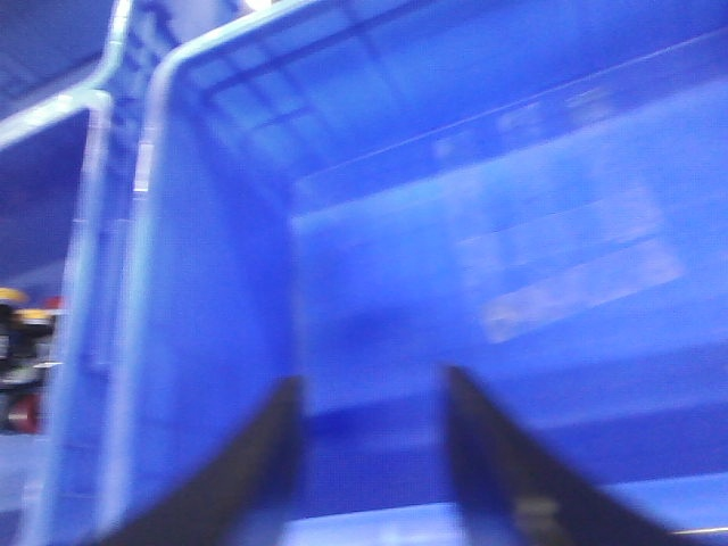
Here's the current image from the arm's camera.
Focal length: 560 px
Query: Is it more than 100 millimetres from the camera to the spot at pixel (640, 524)?
Result: No
Query: In this image, which is closer: the spot at pixel (254, 241) or the spot at pixel (684, 382)?
Result: The spot at pixel (684, 382)
Query: does the spot at pixel (308, 418) sit closer to the lens than the spot at pixel (138, 322) does
Result: No
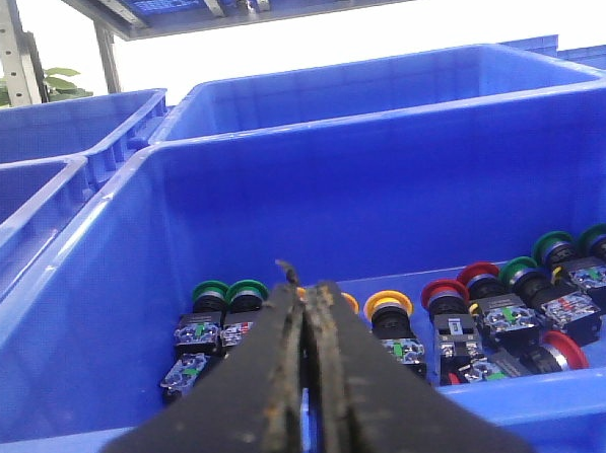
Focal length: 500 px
Query: Is it more than 800 millimetres from the camera to the spot at pixel (539, 165)?
Result: No
Query: In this image, which is closer: the spot at pixel (455, 350) or the spot at pixel (557, 411)?
Result: The spot at pixel (557, 411)
Query: does the spot at pixel (467, 394) sit closer to the lens than the spot at pixel (91, 249) does
Result: Yes
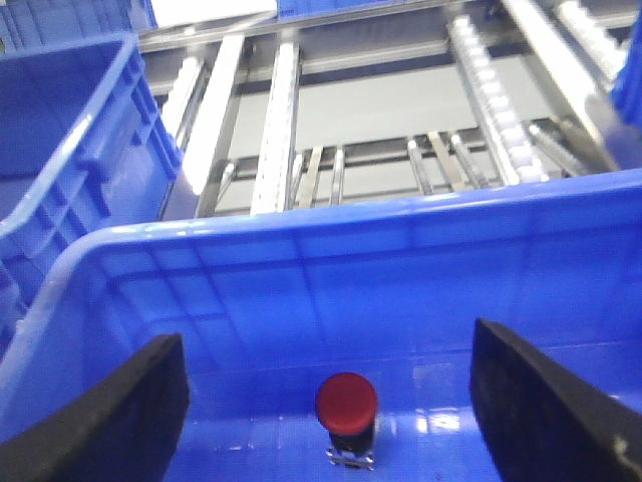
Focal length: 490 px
Query: Is it more than 500 millimetres from the camera to the spot at pixel (136, 242)?
Result: No
Query: In this image, which is closer: the spot at pixel (444, 403) or the spot at pixel (547, 468)?
Result: The spot at pixel (547, 468)
Query: does the spot at pixel (462, 83) sit closer to the lens than the spot at pixel (297, 346) does
Result: No
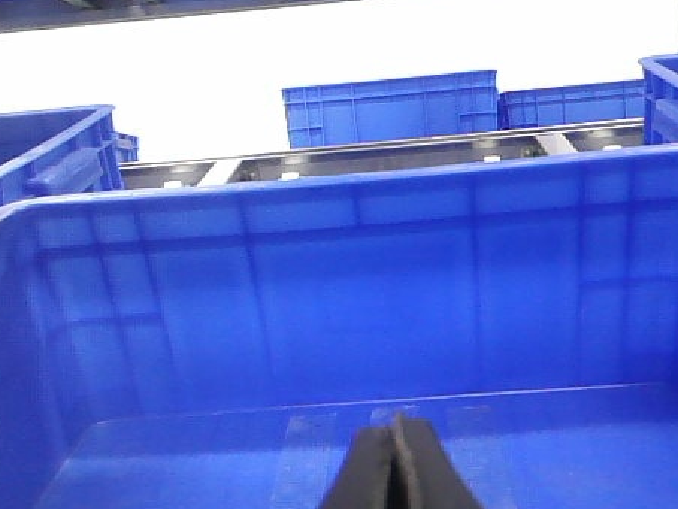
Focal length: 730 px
Query: Is it more than 1000 millimetres from the camera to the spot at pixel (675, 155)?
Result: No
Query: In this image, which is closer: the spot at pixel (669, 473) or the spot at pixel (495, 70)?
Result: The spot at pixel (669, 473)
Query: does the spot at pixel (184, 441) sit closer to the lens than the spot at pixel (548, 145) does
Result: Yes
